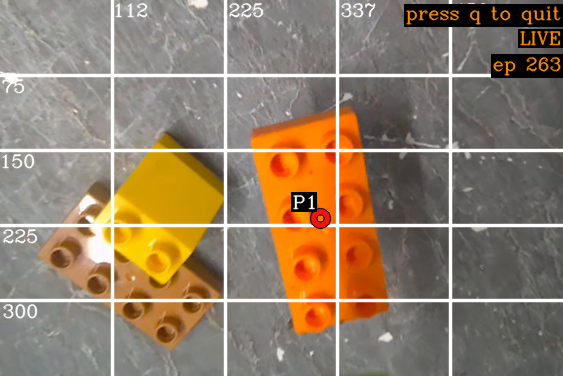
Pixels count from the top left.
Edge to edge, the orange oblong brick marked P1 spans 3.1 centimetres.
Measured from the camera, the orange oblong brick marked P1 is 14.7 centimetres away.
